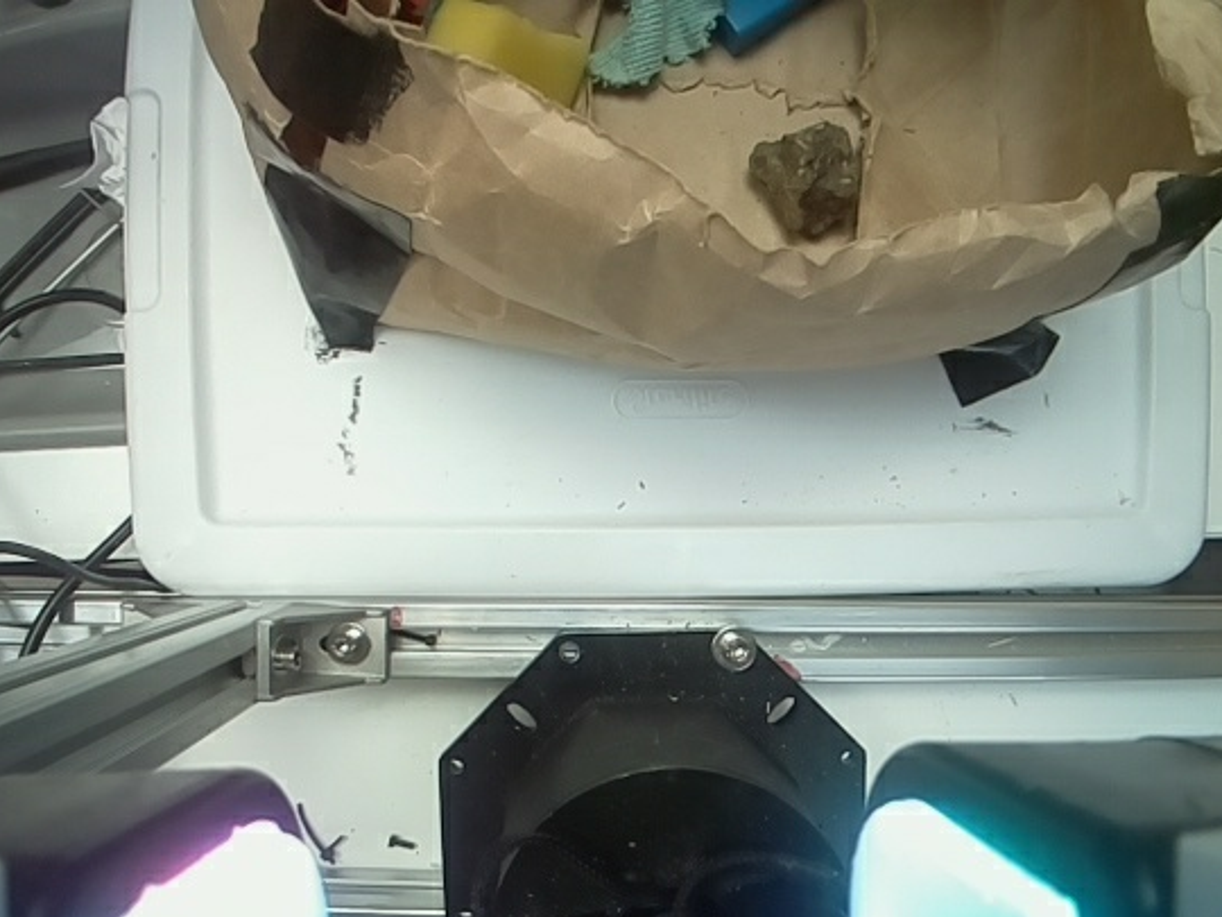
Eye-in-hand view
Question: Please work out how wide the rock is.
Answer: 3.5 cm, roughly.

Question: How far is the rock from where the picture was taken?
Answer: The rock sits about 25.8 cm away.

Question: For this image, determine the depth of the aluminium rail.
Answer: It's 28.0 cm away.

